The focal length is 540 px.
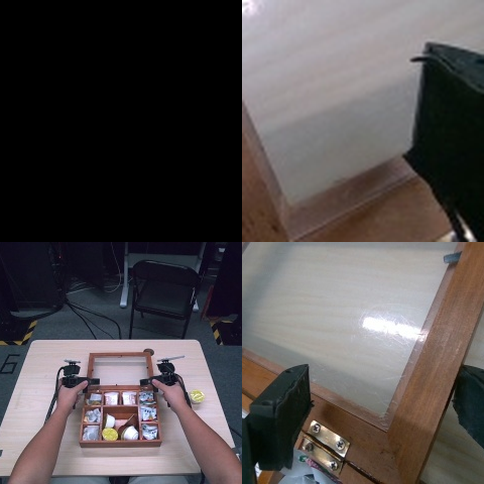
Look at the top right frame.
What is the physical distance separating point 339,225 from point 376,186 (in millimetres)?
11

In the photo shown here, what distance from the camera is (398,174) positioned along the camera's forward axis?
0.330 feet

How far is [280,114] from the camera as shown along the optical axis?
0.16 meters

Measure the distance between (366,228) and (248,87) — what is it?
0.208 feet

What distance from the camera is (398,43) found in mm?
199

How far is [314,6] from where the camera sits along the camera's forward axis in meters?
0.18

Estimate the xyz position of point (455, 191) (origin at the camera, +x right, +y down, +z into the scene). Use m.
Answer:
(0.014, 0.011, 0.094)

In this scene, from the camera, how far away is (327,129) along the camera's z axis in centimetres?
16.6

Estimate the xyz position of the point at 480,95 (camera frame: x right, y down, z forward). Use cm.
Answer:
(1.7, -0.4, 8.7)

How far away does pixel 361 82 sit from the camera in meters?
0.18

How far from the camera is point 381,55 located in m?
0.19

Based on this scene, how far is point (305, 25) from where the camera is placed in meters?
0.17

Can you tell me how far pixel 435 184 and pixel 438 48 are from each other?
2.4cm

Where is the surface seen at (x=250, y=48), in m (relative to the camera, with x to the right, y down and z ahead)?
(-0.032, -0.021, 0.155)

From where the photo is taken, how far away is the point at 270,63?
0.519ft
